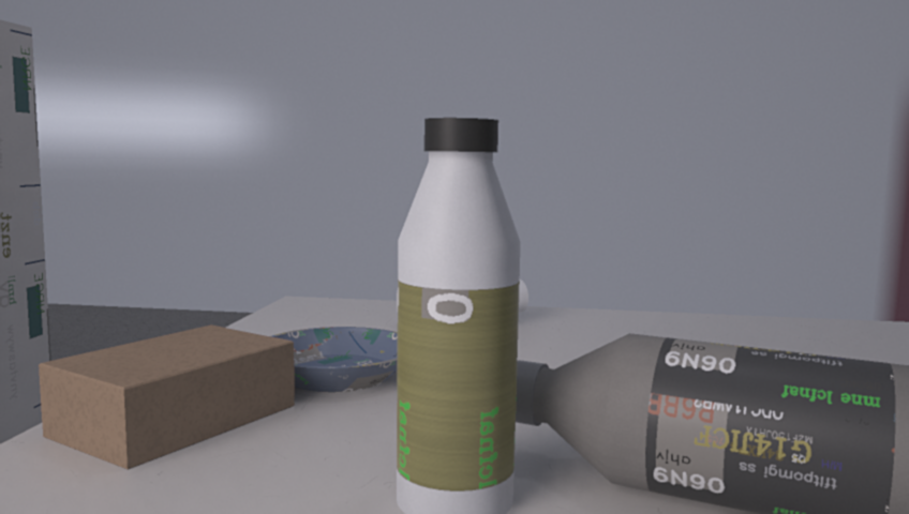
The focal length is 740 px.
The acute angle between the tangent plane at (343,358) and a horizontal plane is 2°.
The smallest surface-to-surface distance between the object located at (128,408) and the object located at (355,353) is 6 mm.
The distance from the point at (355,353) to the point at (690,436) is 287 mm.
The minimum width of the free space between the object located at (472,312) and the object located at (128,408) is 115 mm.
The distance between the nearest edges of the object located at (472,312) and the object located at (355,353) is 112 mm.
